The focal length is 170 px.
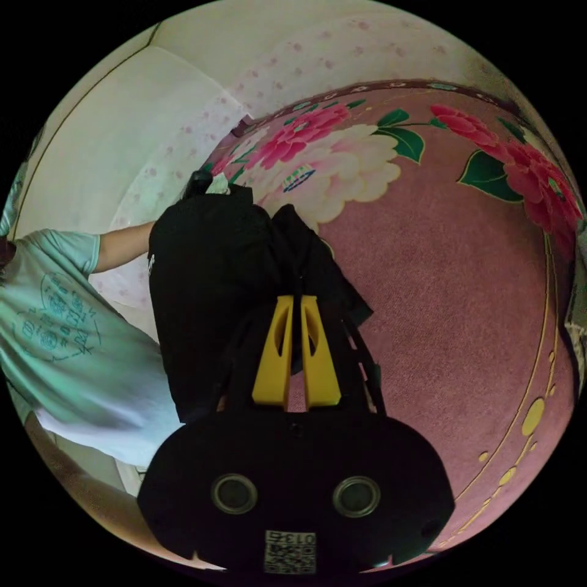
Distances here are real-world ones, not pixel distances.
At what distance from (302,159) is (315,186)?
0.739ft

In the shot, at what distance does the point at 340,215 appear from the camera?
34.5cm

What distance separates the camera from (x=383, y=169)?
0.316m

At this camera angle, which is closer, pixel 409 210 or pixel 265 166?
pixel 409 210

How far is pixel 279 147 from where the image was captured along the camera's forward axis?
0.695 meters

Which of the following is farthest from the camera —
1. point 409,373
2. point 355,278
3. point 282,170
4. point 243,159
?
point 243,159

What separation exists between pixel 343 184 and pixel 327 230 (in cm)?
15.1

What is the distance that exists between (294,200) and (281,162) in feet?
1.109

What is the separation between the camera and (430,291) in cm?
21.0

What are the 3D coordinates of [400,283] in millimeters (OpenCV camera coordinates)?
(168, -24, 241)

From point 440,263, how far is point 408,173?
0.799 feet

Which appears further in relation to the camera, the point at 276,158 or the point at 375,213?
the point at 276,158

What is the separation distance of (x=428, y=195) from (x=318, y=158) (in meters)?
0.410

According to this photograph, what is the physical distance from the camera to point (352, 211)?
33.1 centimetres

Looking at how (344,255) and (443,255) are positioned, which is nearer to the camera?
(443,255)

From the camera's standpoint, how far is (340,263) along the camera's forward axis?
31.2 cm

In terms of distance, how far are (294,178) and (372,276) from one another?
460 mm

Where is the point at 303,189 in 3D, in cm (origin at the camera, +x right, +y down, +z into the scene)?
(2.6, -32.5, 44.9)

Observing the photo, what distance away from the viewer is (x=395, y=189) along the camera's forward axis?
11.23 inches

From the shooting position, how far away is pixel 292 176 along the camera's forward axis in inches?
20.09

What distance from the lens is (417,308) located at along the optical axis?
216 millimetres

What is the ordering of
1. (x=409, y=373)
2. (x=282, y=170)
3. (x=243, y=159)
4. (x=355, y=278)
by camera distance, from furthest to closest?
(x=243, y=159) > (x=282, y=170) > (x=355, y=278) > (x=409, y=373)

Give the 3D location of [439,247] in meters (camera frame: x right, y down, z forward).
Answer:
(0.241, -0.084, 0.215)
